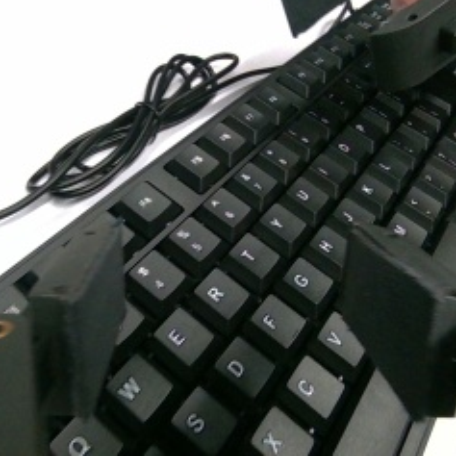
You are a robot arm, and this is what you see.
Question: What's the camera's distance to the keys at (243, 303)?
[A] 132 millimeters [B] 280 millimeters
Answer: [A] 132 millimeters

